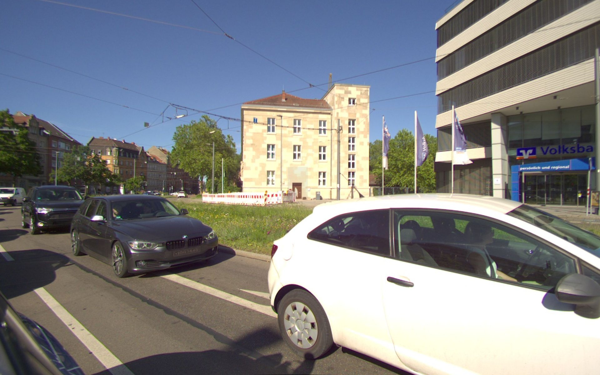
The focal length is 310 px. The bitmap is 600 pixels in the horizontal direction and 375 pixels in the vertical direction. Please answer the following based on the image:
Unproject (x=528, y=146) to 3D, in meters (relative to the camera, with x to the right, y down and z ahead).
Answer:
(21.23, -3.54, 28.33)

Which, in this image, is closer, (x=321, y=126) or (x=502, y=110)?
(x=502, y=110)

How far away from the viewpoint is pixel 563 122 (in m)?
26.9

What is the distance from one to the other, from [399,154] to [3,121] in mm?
66477

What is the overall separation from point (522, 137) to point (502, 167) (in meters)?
3.55

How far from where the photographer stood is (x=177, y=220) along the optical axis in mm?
6341

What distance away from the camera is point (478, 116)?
29.8m

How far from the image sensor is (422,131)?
23332mm

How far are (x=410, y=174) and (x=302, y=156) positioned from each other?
32.6 meters

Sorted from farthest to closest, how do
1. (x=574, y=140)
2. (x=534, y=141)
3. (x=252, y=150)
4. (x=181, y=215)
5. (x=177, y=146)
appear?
(x=177, y=146), (x=252, y=150), (x=534, y=141), (x=574, y=140), (x=181, y=215)

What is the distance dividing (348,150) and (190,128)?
132 feet

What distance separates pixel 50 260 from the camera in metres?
6.86

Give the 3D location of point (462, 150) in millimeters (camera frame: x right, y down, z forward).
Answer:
(11548, -2435, 21518)

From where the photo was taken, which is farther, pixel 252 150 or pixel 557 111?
pixel 252 150

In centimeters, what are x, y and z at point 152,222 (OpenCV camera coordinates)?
(-265, 66, 580)

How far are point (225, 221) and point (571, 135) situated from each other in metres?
30.4

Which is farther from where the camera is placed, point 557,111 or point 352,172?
point 352,172

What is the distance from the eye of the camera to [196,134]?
210ft

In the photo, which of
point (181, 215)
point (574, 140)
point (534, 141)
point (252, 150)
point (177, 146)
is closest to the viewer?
point (181, 215)

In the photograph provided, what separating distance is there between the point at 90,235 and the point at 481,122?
34.7 m

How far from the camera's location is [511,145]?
29.0m

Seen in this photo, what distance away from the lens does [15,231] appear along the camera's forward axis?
39.1 ft

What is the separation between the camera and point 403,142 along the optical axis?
66.8m
